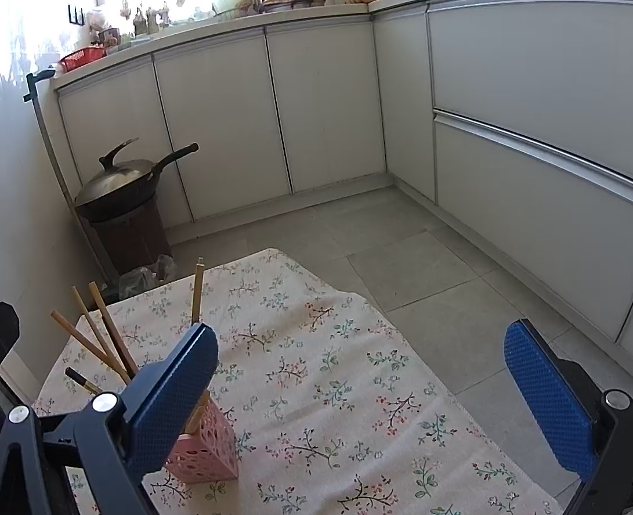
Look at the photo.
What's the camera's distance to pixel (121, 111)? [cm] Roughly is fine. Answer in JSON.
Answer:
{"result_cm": 104}
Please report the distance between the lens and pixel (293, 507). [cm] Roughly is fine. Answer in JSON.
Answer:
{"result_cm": 29}
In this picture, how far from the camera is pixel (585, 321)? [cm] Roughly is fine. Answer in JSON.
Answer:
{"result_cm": 61}
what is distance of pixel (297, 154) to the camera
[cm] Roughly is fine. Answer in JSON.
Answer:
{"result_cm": 130}
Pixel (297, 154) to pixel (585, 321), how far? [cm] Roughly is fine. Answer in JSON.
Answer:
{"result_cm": 109}
